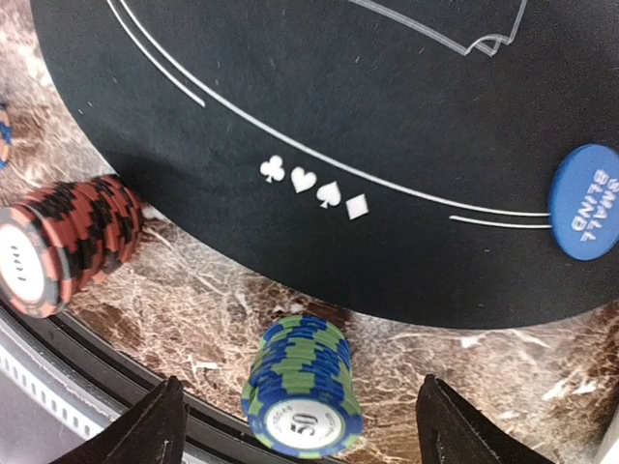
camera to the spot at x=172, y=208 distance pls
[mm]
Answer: Close to 123 mm.
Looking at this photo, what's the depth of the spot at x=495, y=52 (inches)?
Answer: About 4 in from the camera.
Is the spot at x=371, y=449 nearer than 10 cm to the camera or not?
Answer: no
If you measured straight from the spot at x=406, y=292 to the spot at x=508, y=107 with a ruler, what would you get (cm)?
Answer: ~8 cm
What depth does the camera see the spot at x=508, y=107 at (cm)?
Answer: It's 10 cm away.
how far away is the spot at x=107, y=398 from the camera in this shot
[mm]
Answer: The camera is 167 mm from the spot at x=107, y=398.
